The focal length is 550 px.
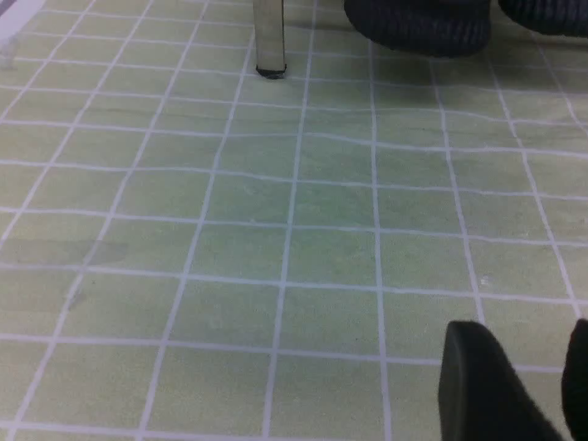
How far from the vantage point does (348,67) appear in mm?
432

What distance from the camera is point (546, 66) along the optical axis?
17.33 inches

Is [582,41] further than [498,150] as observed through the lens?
Yes

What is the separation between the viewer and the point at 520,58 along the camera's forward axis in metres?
0.448

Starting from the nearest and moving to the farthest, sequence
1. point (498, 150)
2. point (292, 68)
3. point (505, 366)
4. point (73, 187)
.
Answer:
point (505, 366) → point (73, 187) → point (498, 150) → point (292, 68)

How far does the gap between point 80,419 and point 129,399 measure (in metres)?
0.019

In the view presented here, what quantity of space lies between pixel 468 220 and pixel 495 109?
4.84 inches

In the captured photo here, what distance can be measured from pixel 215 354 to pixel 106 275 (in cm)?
7.2

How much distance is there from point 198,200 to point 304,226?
6.3 centimetres

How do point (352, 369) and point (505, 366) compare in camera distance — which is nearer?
point (505, 366)

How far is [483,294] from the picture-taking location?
10.65 inches

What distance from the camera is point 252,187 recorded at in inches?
12.79

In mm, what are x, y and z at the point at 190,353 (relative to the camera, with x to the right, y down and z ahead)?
(-45, 58, 244)

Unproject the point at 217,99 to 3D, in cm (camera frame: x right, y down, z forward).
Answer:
(-5.4, -8.5, 39.4)

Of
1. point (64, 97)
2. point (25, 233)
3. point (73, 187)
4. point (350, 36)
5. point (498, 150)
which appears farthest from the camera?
point (350, 36)

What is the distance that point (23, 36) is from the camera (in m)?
0.453

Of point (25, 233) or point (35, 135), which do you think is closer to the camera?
point (25, 233)

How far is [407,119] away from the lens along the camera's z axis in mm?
380

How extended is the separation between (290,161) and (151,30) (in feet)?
0.675

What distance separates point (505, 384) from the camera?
90mm

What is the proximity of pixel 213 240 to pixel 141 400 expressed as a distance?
0.093 metres

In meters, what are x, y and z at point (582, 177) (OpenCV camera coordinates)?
(0.179, -0.026, 0.339)

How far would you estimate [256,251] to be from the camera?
28.8 centimetres
